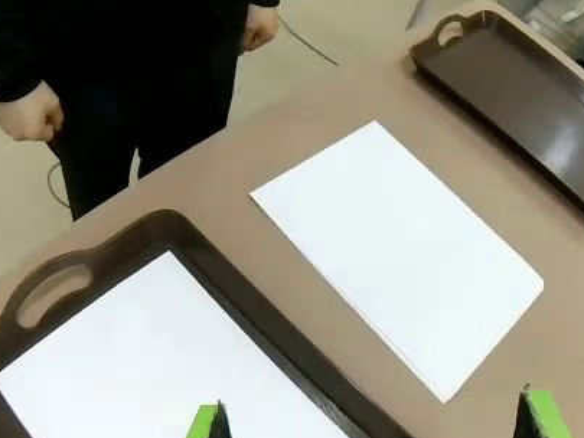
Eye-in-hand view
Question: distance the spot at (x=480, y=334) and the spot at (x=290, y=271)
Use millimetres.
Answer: 214

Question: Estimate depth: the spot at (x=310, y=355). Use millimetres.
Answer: 460

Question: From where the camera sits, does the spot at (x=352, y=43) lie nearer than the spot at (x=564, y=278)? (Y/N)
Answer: N

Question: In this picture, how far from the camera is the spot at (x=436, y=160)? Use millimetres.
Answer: 646

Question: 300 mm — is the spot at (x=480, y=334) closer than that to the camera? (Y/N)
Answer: N

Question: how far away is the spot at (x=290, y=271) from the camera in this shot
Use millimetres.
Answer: 517

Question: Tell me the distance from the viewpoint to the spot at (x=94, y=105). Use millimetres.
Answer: 646

